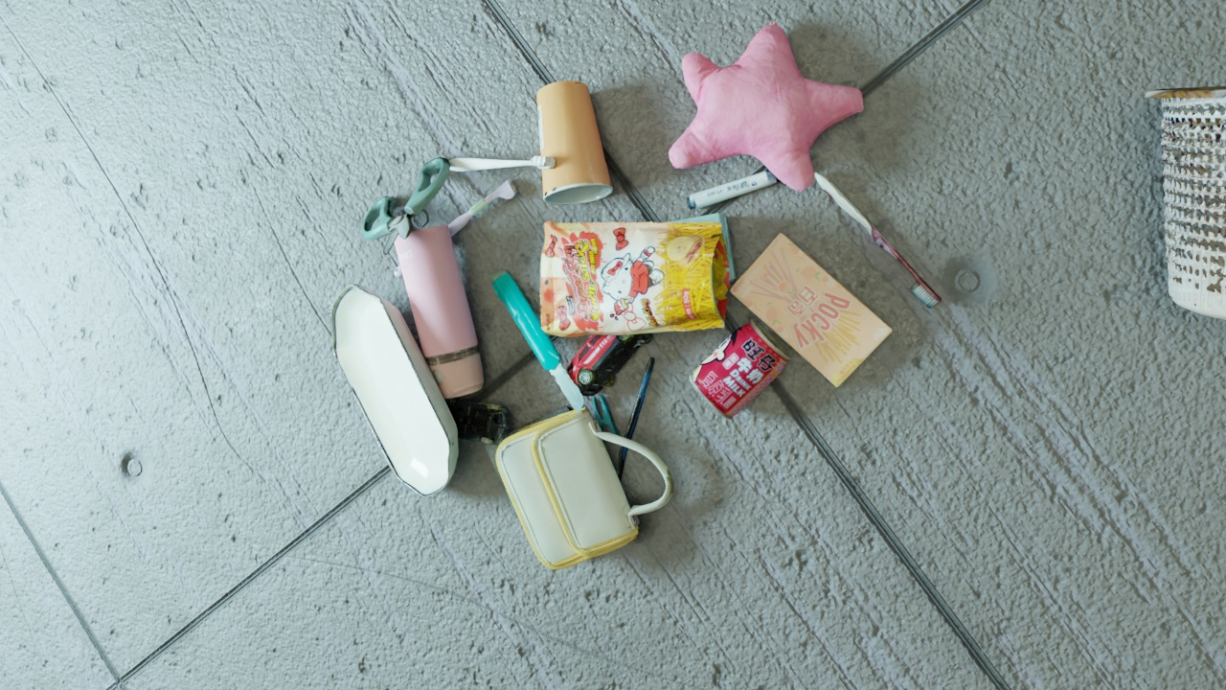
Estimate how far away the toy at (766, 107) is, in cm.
91.9
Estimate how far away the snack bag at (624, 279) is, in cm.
92.8
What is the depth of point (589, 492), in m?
0.957
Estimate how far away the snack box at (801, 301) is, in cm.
94.0
